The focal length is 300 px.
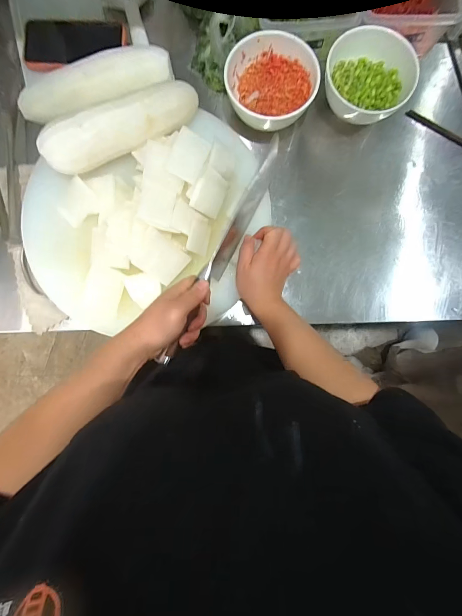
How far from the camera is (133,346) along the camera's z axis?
321 millimetres

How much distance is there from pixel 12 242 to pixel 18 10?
40.6cm

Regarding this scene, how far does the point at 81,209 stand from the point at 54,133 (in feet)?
0.322

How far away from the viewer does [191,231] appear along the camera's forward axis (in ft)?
1.409

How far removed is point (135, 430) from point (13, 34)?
0.675 m

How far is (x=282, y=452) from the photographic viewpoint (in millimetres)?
356

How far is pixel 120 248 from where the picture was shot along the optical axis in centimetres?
42.3

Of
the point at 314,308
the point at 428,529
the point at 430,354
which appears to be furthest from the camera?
the point at 430,354

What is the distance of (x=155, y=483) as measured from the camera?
0.336 m

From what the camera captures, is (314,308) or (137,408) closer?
(137,408)

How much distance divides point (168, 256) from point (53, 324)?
8.70 inches

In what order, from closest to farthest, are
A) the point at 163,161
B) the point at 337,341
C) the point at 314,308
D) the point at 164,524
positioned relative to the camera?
the point at 164,524
the point at 163,161
the point at 314,308
the point at 337,341

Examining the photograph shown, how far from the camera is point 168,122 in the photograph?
426 mm

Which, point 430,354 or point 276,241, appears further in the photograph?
point 430,354

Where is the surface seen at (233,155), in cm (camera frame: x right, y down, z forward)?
(0.4, -23.1, 45.0)

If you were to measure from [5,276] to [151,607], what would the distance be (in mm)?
482

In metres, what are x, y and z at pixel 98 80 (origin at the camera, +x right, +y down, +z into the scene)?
(-0.197, -0.337, 0.441)

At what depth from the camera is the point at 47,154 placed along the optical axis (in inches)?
15.78

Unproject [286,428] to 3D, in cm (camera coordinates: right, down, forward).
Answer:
(6.8, 14.6, 36.2)

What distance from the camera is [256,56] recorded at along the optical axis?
0.464m

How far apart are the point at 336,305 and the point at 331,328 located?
86.3 cm

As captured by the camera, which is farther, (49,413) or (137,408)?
(137,408)

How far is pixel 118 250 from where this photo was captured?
42.4cm
